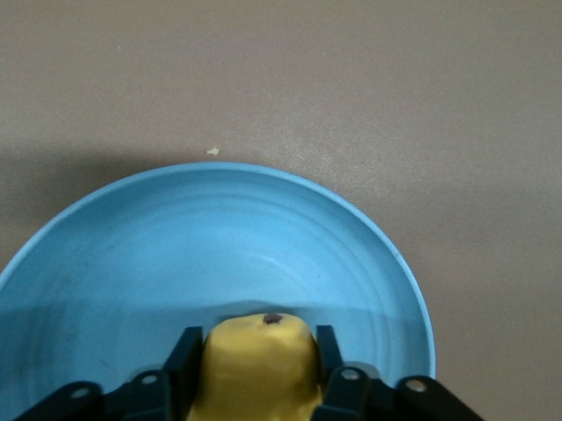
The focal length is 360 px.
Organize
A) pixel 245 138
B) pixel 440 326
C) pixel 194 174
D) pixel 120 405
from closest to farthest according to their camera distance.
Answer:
1. pixel 120 405
2. pixel 194 174
3. pixel 245 138
4. pixel 440 326

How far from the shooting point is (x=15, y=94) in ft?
0.493

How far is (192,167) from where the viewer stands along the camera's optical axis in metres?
0.140

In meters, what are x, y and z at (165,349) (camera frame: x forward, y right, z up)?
(0.163, -0.053, -0.063)

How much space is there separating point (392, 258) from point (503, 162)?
83 millimetres

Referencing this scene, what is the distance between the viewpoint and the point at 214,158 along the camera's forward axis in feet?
0.535

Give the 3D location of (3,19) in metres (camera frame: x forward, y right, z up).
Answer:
(0.148, -0.113, 0.078)

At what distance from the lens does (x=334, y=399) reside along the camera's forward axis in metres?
0.101

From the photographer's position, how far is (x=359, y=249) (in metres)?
0.160

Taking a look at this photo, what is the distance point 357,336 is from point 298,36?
5.58 inches

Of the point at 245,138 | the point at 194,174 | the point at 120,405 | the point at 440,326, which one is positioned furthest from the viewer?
the point at 440,326

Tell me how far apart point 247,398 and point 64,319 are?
8.8 cm

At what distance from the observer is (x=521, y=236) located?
0.610ft

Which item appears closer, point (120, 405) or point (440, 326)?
point (120, 405)

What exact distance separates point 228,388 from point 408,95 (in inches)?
5.88

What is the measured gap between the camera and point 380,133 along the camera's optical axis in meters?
0.172

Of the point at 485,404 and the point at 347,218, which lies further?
the point at 485,404

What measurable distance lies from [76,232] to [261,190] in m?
0.075

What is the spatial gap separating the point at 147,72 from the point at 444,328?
190 mm

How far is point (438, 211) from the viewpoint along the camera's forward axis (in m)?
0.179

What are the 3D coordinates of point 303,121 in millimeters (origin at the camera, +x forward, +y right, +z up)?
(166, 10, 41)

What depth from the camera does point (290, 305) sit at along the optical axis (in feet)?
0.547

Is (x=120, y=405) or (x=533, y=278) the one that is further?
(x=533, y=278)
